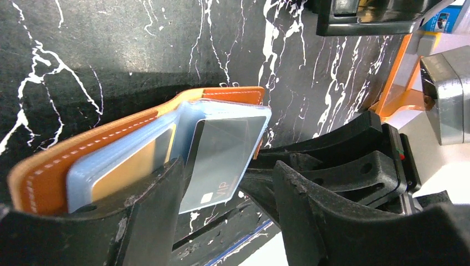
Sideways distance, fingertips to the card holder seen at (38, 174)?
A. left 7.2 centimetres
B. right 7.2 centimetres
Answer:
A.
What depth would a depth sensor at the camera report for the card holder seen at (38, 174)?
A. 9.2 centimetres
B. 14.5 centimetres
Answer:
A.
